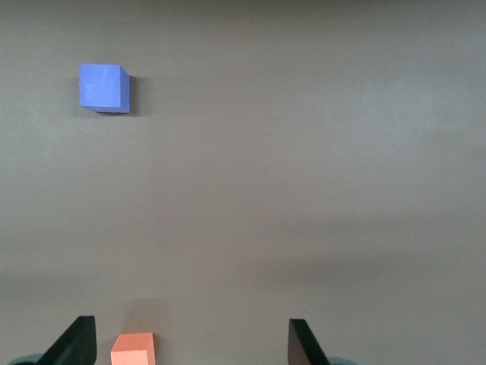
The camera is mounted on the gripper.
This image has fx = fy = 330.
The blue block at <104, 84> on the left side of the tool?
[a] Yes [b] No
[a]
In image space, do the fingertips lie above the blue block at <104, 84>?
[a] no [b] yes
[a]
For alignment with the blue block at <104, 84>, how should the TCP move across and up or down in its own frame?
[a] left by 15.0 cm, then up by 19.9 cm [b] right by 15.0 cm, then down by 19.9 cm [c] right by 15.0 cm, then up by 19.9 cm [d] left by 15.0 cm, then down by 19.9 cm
[a]
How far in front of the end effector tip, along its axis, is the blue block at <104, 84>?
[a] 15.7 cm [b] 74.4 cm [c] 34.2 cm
[c]
